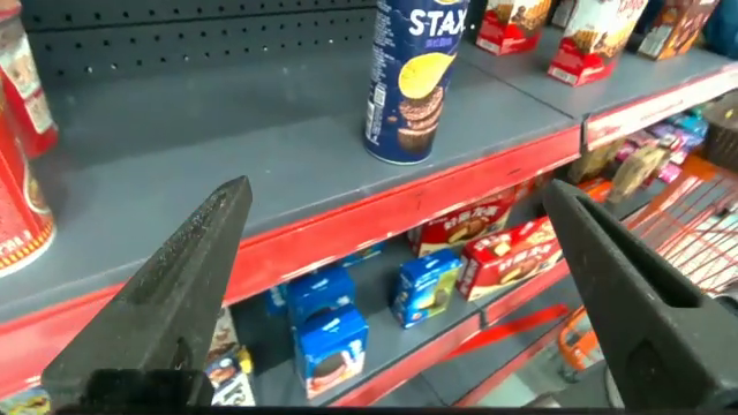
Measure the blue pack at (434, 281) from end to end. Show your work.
Physical size ≈ 11.8 cm
Endpoints: (394, 301), (458, 271)
Size in pixels = √((458 − 394)² + (301 − 271)²) = 71 px
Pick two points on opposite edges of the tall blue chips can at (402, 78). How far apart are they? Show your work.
Physical size ≈ 6.0 cm
Endpoints: (371, 74), (448, 84)
Size in pixels = √((448 − 371)² + (84 − 74)²) = 78 px
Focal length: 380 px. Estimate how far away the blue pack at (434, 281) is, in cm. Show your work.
Depth = focal length × physical size / size in pixels = 380 × 11.8 / 71 = 63.2 cm
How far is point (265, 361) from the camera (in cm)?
59.4
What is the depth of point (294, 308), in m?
0.54
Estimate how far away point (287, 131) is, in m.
0.35
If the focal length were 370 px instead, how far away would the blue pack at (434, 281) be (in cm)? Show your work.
Depth = focal length × physical size / size in pixels = 370 × 11.8 / 71 = 61.5 cm
